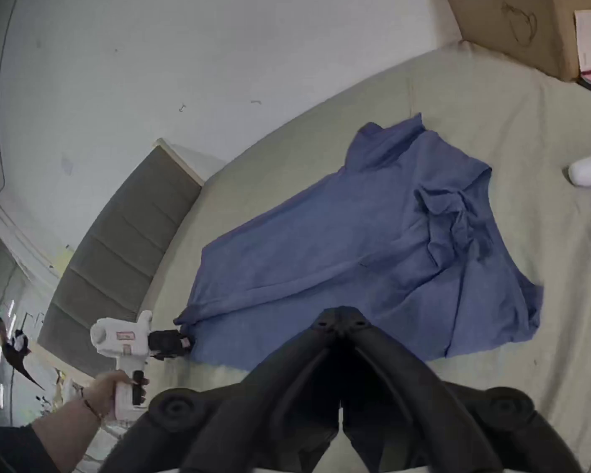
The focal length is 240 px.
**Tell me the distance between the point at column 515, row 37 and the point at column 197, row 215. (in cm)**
126.4 centimetres

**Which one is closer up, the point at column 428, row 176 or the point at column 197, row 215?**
The point at column 428, row 176

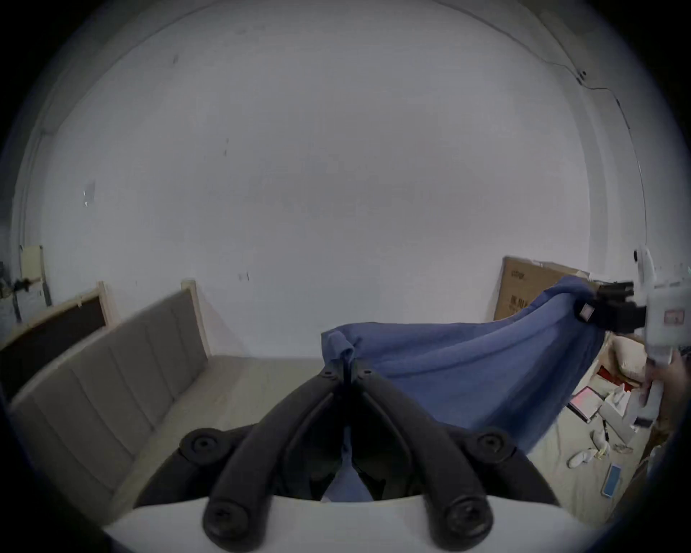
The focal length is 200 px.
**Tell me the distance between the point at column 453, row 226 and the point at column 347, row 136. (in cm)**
58.7 centimetres

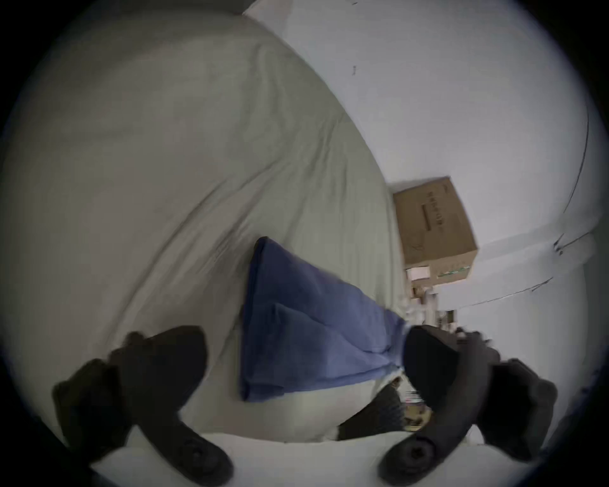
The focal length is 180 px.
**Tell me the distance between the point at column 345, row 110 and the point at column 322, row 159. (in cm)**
77.1 centimetres

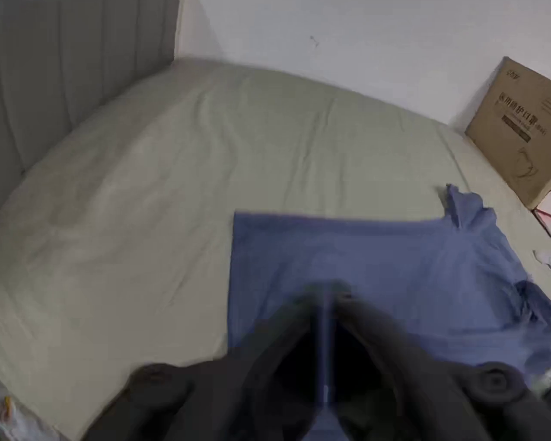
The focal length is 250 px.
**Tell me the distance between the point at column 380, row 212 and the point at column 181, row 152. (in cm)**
40.5 centimetres

